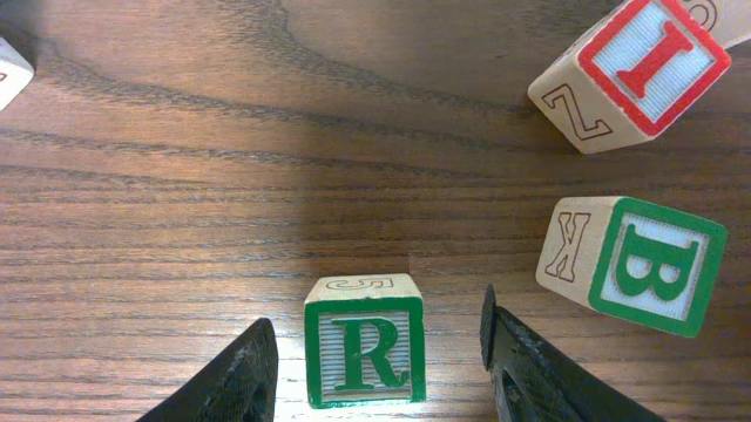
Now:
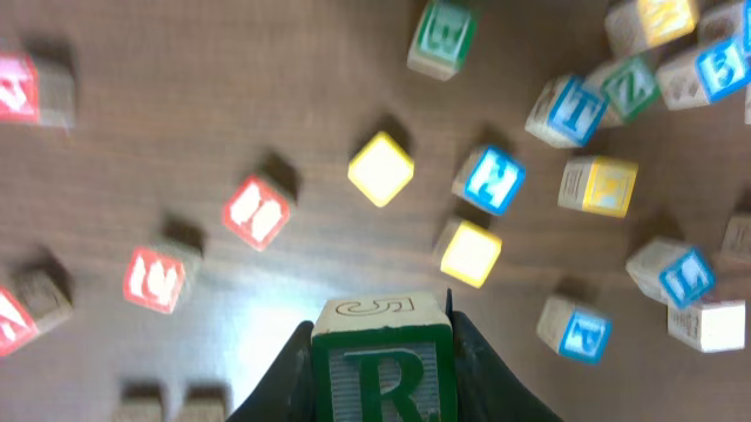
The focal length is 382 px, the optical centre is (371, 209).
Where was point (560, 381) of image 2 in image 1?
out of view
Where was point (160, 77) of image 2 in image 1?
[51, 342]
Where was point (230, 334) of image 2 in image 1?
out of view
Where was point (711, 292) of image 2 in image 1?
out of view
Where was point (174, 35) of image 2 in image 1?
[78, 261]
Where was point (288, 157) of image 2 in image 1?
out of view
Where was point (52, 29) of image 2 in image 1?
out of view
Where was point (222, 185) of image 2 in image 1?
out of view
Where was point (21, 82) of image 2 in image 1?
out of view
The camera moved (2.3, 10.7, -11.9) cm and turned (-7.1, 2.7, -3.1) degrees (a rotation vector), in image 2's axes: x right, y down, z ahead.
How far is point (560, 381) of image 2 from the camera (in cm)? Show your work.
Match in image 1: out of view, so can't triangulate
Depth by eye ≈ 28.7 cm
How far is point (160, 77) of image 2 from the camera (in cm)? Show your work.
Match in image 1: (51, 342)
Lens distortion: small
Without the rotation = (51, 342) rotated by (7.1, -2.7, 3.1) degrees = (25, 277)
Disparity in y = 277 - 77 = 200 px
Pixels from centre = 277 - 209 = 68 px
Depth = (focal length × move down - pixels from centre × move ahead) / disparity = (382 × 10.7 - 68 × (-11.9)) / 200 = (4087.4 - (-809.2)) / 200 = 4896.6 / 200 = 24.5 cm
